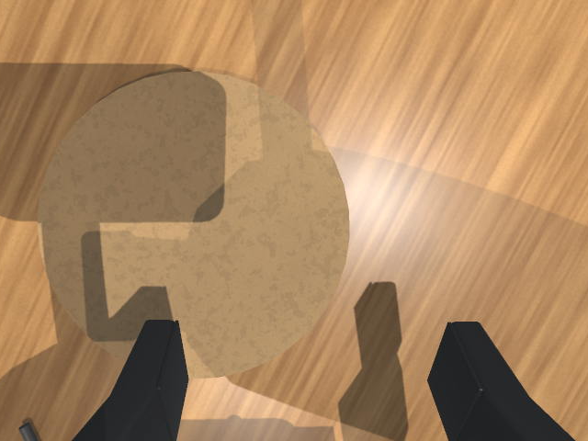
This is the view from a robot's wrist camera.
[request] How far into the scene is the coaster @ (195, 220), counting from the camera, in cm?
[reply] roughly 12.3cm
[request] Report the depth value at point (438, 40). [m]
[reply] roughly 0.128m
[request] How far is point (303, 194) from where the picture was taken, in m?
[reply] roughly 0.125m
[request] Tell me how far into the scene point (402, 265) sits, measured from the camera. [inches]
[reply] roughly 5.3in
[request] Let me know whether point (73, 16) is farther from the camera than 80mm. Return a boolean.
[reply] true
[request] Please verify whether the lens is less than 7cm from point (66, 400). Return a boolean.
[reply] false
